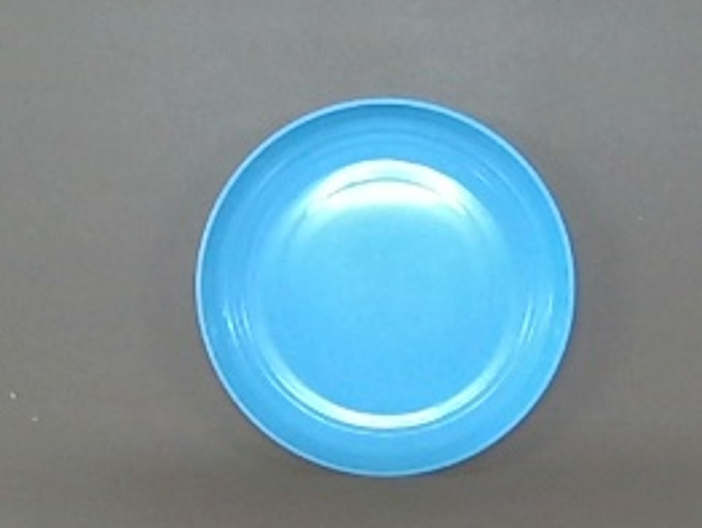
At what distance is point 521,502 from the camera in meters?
0.568

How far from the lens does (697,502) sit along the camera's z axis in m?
0.565

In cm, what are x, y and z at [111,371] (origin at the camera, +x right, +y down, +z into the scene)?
(-13.3, 6.0, 57.5)

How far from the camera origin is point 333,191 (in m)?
0.561

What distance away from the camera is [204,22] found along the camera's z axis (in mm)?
568

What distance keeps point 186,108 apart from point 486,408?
229mm

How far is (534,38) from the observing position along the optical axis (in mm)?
563

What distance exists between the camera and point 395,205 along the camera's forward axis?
22.06 inches

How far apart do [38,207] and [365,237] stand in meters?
0.180

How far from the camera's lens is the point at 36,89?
572 millimetres

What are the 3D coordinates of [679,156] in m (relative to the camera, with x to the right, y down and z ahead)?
(0.176, -0.057, 0.561)

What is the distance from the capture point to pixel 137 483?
0.576 metres

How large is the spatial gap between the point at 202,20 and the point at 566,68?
0.646 feet

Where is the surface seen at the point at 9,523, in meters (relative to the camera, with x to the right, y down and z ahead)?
(-0.194, 0.148, 0.579)

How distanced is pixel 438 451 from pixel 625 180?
6.96 inches

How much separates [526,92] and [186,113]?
7.22 inches

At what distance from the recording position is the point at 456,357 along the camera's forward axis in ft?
1.836

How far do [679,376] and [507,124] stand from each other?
0.166m
